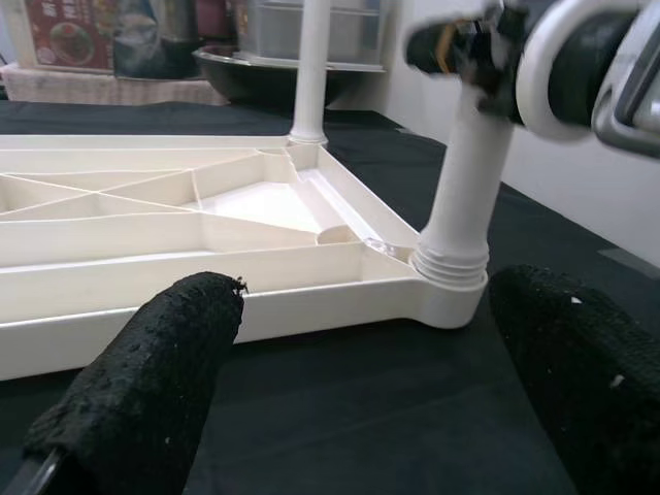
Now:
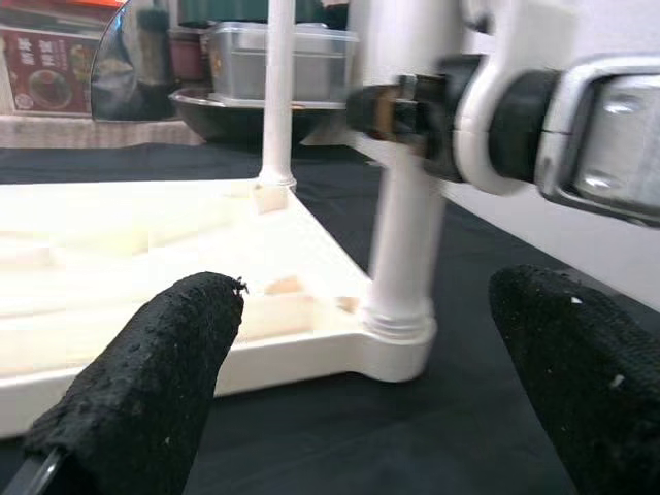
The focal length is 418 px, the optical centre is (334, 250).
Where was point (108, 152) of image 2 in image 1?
[131, 109]
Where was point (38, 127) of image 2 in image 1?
[60, 82]
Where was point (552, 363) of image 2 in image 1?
on the gripper
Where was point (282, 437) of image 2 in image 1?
[319, 404]
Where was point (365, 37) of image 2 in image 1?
out of view
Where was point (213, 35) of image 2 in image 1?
out of view
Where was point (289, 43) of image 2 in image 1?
out of view
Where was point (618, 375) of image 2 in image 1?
on the gripper
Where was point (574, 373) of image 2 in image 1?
on the gripper
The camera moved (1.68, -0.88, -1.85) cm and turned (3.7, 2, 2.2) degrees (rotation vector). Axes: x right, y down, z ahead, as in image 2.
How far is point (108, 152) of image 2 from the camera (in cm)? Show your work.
Match in image 1: (131, 109)
Lens distortion: small
Corrected for the turn = (131, 109) rotated by (-3.7, -2, -2.2) degrees = (112, 144)
Parallax in y = 144 − 152 = -8 px, too small to triangulate
Depth ≈ 69.2 cm
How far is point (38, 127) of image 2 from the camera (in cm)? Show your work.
Match in image 1: (60, 82)
Lens distortion: small
Corrected for the turn = (60, 82) rotated by (-3.7, -2, -2.2) degrees = (39, 120)
Parallax in y = 120 − 127 = -7 px, too small to triangulate
Depth ≈ 83.3 cm
